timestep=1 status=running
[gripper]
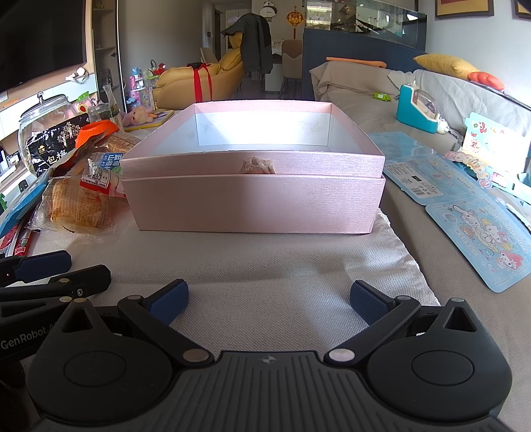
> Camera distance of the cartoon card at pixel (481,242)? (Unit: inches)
11.5 inches
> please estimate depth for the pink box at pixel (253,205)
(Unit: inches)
7.1 inches
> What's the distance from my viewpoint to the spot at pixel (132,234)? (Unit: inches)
7.7 inches
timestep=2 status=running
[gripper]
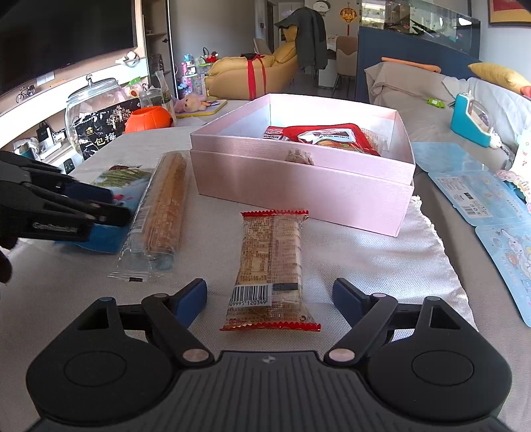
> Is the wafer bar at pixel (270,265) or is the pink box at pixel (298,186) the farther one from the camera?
the pink box
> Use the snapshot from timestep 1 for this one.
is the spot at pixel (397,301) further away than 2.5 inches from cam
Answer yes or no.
yes
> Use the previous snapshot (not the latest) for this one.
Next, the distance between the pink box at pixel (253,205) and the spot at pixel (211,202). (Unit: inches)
1.3 inches
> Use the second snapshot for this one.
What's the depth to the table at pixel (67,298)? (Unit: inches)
5.9 inches
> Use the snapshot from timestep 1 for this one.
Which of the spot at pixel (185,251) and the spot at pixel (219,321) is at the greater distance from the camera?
the spot at pixel (185,251)
